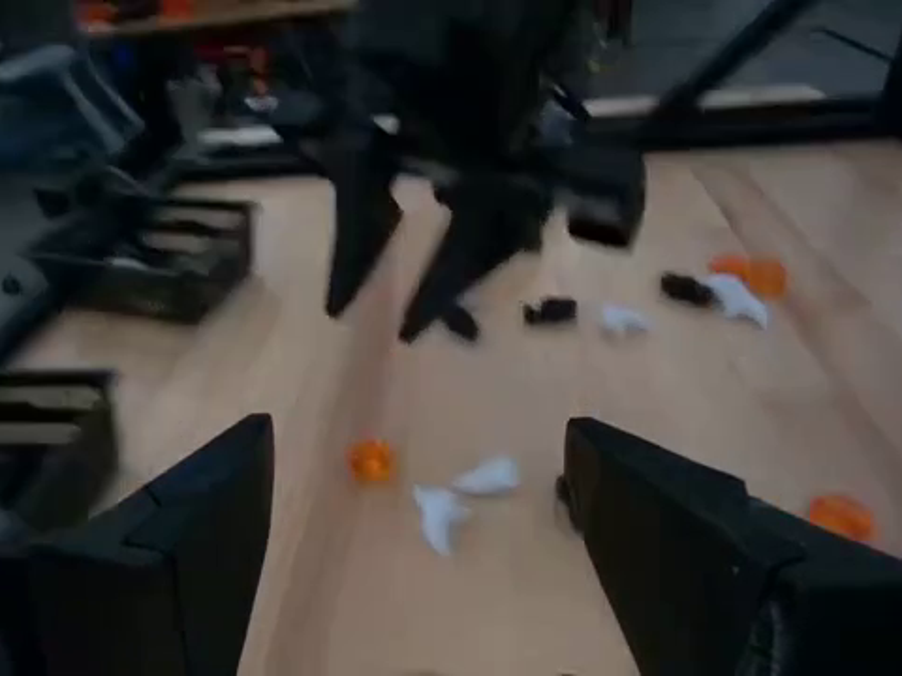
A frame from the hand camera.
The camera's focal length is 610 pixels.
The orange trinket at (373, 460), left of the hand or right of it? Left.
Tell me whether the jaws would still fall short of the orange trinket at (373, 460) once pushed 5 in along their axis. Yes.
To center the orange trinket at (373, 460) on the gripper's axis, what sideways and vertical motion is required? Left: 0.8 in / down: 4.2 in.
